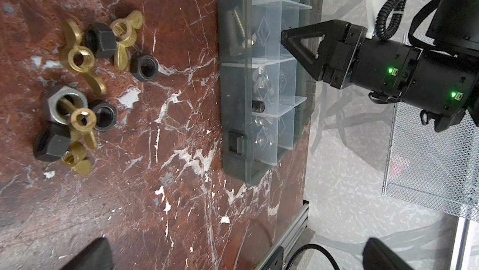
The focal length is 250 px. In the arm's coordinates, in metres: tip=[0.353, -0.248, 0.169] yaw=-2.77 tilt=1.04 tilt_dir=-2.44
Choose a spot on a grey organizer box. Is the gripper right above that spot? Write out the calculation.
Grey organizer box: at (232, 82)
Where the gripper would land: (52, 165)
Gap right in the picture ≈ 0.187 m
Gap up in the picture ≈ 0.043 m
Picture right, in the arm's axes = (cos(yaw), sin(yaw)) = (cos(-2.77), sin(-2.77)) = (-0.932, -0.363)
Picture up, in the arm's axes = (-sin(yaw), cos(yaw)) = (0.363, -0.932)
Move = gap right × picture right + gap up × picture up = 0.187 × (-0.932, -0.363) + 0.043 × (0.363, -0.932) = (-0.159, -0.108) m
Goal = tip + move = (0.353, -0.248) + (-0.159, -0.108) = (0.194, -0.356) m
Distance to move = √((-0.159)² + (-0.108)²) = 0.192 m
Lined up (within 0.02 m)? 0.192 ≥ 0.02, so no
